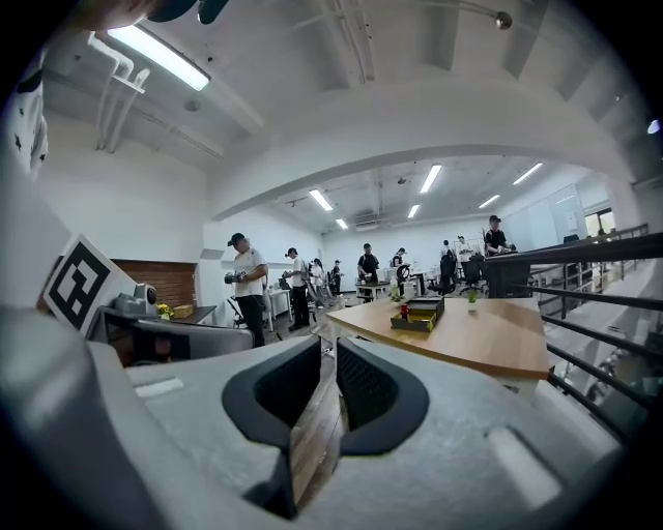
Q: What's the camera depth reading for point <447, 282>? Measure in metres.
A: 2.97 m
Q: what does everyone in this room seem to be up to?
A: Several people are standing around the room, some holding devices, so it looks like a robot data collection or training session.
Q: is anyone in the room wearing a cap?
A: Yes, the man standing on the left has a dark cap on.
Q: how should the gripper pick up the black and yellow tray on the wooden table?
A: Grip it by a side edge and keep it level so anything in it doesn't spill.
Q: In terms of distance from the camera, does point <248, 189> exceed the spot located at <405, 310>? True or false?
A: true
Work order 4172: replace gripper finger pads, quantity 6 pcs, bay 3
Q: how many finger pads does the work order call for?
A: 6 pcs
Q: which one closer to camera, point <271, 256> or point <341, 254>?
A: point <271, 256>
